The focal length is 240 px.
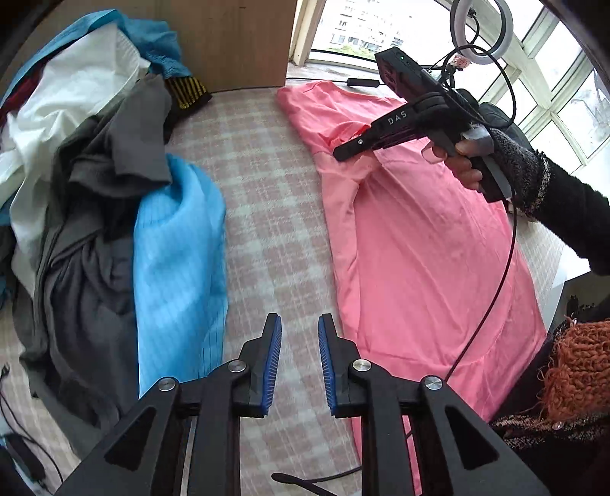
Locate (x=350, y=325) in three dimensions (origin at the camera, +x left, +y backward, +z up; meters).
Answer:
(-0.046, -0.210, -0.064)

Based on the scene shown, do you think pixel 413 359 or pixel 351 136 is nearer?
pixel 413 359

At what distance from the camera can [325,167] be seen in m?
0.272

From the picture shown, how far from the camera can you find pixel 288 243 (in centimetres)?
23.3

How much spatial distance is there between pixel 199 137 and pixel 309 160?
0.495 ft

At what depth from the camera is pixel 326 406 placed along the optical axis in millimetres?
184

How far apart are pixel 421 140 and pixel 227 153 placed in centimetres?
33.9

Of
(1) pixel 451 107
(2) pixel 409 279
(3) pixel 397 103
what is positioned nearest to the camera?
(1) pixel 451 107

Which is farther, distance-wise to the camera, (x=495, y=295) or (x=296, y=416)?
(x=495, y=295)

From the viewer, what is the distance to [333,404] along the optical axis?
66 mm

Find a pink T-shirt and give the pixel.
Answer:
[419, 237]

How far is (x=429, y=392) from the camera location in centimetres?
6.0

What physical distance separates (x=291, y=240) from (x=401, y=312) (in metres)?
0.137

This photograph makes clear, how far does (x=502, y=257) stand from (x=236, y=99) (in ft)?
1.707

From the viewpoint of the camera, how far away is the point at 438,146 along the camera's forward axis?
0.209 meters

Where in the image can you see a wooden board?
[228, 38]

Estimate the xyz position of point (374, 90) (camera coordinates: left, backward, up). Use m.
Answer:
(-0.164, -0.410, 0.370)

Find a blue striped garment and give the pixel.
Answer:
(178, 248)

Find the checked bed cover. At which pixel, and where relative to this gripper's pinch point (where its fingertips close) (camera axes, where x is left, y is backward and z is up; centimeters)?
(266, 198), offset (3.7, -11.6, 9.7)

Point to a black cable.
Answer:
[499,289]

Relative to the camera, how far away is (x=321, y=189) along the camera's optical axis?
0.857ft

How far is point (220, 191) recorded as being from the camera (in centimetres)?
23.9
